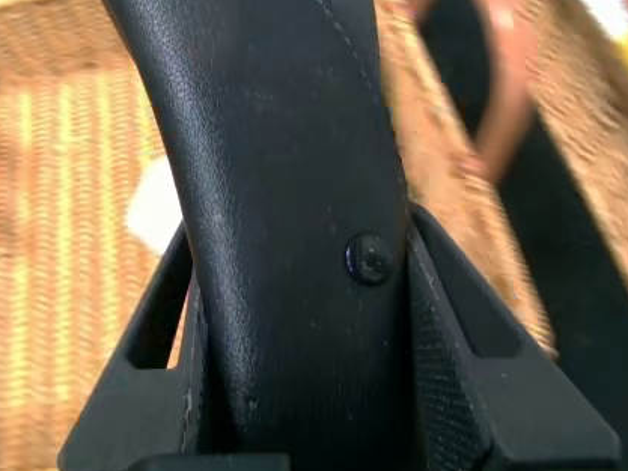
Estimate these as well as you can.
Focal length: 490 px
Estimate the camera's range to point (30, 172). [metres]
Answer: ~0.314 m
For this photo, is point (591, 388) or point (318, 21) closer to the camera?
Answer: Point (318, 21)
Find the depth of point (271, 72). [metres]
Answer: ~0.087 m
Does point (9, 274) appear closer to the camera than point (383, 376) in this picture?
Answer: No
